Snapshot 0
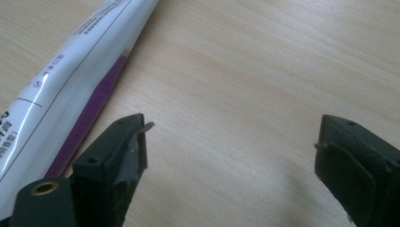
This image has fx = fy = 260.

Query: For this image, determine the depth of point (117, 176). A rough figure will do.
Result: 0.07 meters
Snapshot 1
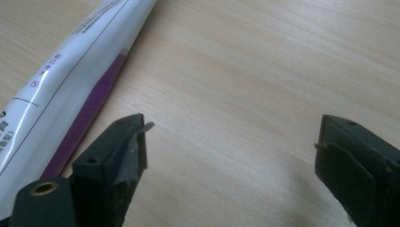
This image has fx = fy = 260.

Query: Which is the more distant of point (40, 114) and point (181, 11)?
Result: point (181, 11)
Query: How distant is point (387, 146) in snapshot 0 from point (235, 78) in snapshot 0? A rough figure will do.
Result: 0.09 meters
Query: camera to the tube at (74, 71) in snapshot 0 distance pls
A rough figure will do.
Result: 0.12 meters
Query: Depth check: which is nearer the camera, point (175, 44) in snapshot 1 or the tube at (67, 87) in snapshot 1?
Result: the tube at (67, 87) in snapshot 1
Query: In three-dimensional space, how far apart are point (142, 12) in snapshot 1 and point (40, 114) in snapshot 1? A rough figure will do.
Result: 0.08 meters
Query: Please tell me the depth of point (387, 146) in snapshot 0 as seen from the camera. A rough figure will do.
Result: 0.07 meters
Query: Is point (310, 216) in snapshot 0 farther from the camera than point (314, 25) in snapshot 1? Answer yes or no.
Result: no
